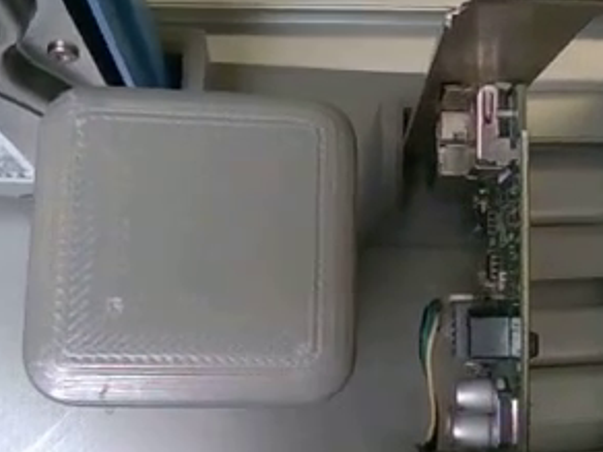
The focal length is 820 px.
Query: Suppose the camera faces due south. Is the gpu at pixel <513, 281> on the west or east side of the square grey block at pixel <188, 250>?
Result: west
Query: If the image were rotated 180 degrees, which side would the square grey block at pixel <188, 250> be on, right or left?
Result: right
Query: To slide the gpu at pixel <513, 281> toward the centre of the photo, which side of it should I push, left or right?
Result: right
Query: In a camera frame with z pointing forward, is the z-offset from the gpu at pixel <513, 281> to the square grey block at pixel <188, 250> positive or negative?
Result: negative
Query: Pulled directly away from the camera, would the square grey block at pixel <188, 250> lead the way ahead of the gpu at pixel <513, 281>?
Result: no
